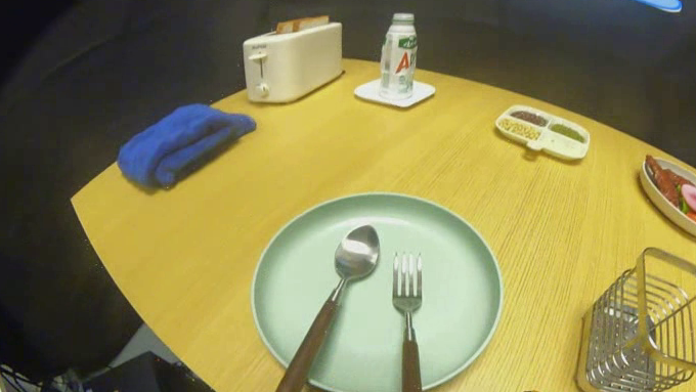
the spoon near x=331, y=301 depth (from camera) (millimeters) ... 243
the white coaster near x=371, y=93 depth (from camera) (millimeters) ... 672
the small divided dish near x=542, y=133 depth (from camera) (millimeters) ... 496
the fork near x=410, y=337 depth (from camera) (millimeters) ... 219
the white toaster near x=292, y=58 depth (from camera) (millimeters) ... 615
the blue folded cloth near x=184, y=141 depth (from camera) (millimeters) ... 454
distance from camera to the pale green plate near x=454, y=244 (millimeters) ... 304
